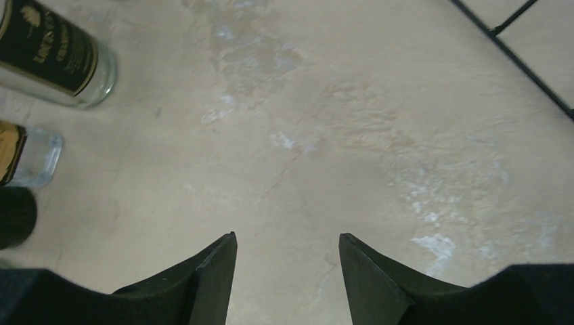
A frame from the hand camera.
The 3D distance between point (9, 229) and point (503, 83) comes to 19.3 inches.
Between point (130, 255) and point (428, 124), the nearer to the camera turns out to be point (428, 124).
Point (336, 206) lies at a distance from point (428, 124) of about 4.2 inches.
Depth comparison of point (9, 229) and point (503, 83): the farther is point (9, 229).
